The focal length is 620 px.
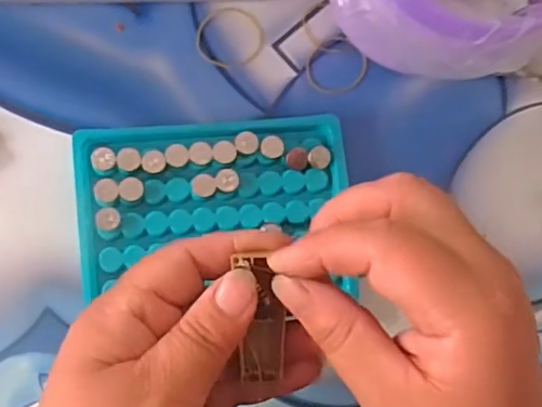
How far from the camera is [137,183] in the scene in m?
0.292

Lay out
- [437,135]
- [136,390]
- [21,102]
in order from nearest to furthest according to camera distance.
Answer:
[136,390], [21,102], [437,135]

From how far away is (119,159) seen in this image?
0.291 meters

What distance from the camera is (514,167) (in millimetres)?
351

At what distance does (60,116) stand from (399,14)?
0.166 meters

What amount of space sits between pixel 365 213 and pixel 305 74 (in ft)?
0.446

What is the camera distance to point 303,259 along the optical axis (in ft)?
0.680

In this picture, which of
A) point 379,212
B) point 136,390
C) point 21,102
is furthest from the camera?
point 21,102

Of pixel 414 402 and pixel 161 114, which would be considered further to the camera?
pixel 161 114

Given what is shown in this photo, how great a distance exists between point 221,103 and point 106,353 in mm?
161

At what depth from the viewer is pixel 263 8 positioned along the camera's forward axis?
0.332 meters

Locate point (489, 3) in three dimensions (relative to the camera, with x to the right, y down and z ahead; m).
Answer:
(0.096, -0.087, 0.287)

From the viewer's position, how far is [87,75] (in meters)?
0.311

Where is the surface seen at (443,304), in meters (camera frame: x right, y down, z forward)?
(0.052, 0.031, 0.193)

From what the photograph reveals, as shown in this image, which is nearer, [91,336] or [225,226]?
[91,336]

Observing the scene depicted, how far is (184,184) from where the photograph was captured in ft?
0.991

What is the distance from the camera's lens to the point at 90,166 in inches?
11.49

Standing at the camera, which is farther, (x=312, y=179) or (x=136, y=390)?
(x=312, y=179)

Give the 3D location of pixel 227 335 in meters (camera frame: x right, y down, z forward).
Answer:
(-0.015, 0.046, 0.214)

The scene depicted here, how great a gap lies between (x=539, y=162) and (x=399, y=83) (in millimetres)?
90

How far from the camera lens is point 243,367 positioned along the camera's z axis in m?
0.232

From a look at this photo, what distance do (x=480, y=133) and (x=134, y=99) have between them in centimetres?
18.6

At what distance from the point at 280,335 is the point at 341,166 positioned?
11.2 centimetres
